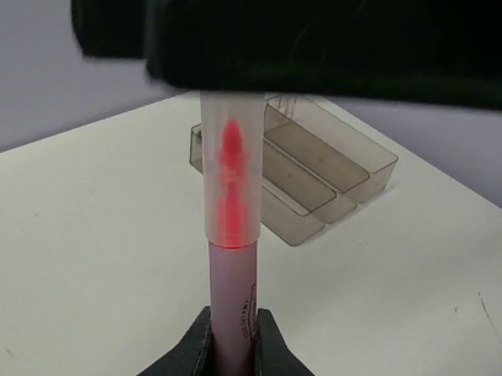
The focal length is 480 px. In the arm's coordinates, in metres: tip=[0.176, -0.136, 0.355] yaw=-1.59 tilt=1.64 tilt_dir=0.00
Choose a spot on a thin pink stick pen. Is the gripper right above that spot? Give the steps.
Thin pink stick pen: at (232, 269)
Going straight down, the gripper lands: below the image
Error right in the image ≈ -0.007 m
Error up in the image ≈ -0.020 m (measured in the arm's xy plane; from this camera angle, the point appears above the landing spot)
Image right, in the arm's axes = (cos(yaw), sin(yaw)) = (cos(-1.59), sin(-1.59)) = (-0.019, -1.000)
Image up, in the arm's axes = (-sin(yaw), cos(yaw)) = (1.000, -0.019)
Move = error right * image right + error up * image up = -0.007 * (-0.019, -1.000) + (-0.020) * (1.000, -0.019) = (-0.020, 0.007) m
New position = tip + move = (0.176, -0.136) + (-0.020, 0.007) = (0.156, -0.129) m
Distance to move = sqrt((-0.020)^2 + 0.007^2) = 0.021 m
Lined up (within 0.02 m)? 0.021 >= 0.02, so no
